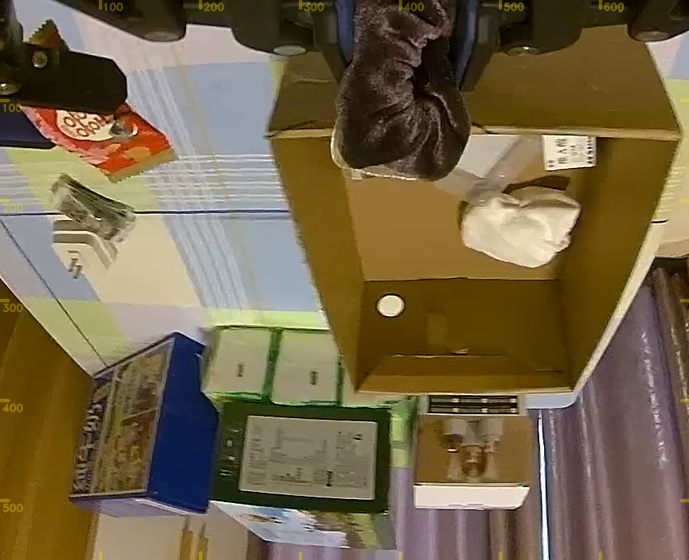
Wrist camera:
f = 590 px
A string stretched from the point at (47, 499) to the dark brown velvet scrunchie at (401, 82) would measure 1.02 meters.
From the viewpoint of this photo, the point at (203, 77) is 0.42 meters away.
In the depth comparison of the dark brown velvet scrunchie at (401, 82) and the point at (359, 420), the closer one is the dark brown velvet scrunchie at (401, 82).
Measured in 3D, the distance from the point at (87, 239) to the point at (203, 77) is 0.26 meters.
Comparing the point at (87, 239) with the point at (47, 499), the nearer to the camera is the point at (87, 239).
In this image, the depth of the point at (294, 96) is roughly 0.30 meters.
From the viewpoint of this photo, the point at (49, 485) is 0.90 meters away.
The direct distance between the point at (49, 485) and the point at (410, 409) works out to 0.66 meters.
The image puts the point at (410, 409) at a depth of 0.70 meters.
